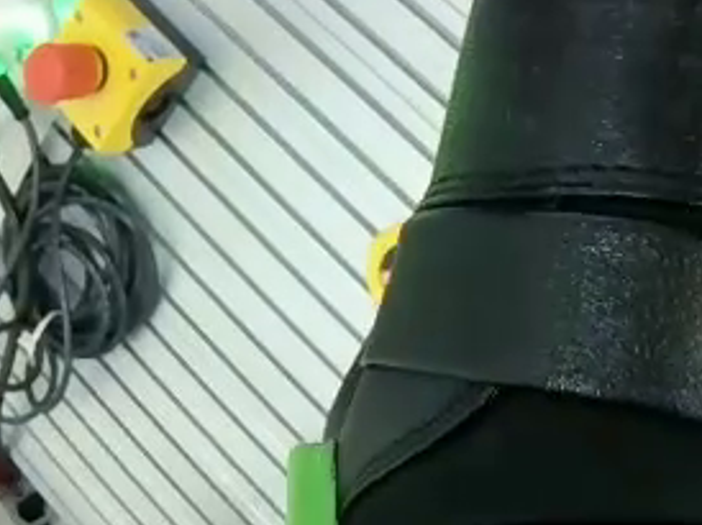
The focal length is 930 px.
Tell me how far into the scene the surface at [195, 198] sits, measured from the camera.
A. 41 centimetres
B. 62 centimetres

B

Please compare the red button near [57, 72] and the surface at [8, 211] and say which is nearer to the camera.
A. the surface at [8, 211]
B. the red button near [57, 72]

B

is the surface at [636, 318] nearer to camera compared to the surface at [224, 405]
A. No
B. Yes

B

Estimate, in the real 3D scene, the distance from the surface at [636, 318] to the red button near [57, 72].
A. 49 centimetres
B. 211 centimetres
C. 101 centimetres
D. 437 centimetres

A

how far is it the surface at [239, 154] to the surface at [8, 211]
A. 40 centimetres
B. 19 centimetres

B

Q: distance between the surface at [224, 405] and the surface at [195, 198]?
A. 5 centimetres
B. 7 centimetres
C. 11 centimetres
D. 15 centimetres

D

Which is nearer to us in this shot, the surface at [239, 154] or the surface at [634, 211]?
A. the surface at [239, 154]
B. the surface at [634, 211]

B

From where this photo was taken, how far away is the surface at [201, 431]?
A. 41 centimetres
B. 68 centimetres

B

